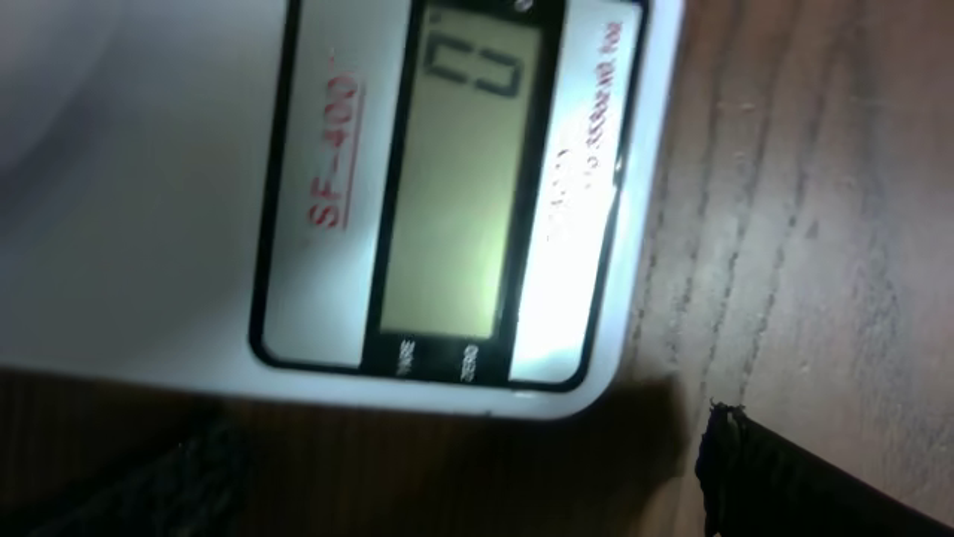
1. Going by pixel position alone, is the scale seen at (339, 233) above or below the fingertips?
above
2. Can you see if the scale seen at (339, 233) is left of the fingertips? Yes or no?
yes
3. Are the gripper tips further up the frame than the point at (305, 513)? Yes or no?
yes
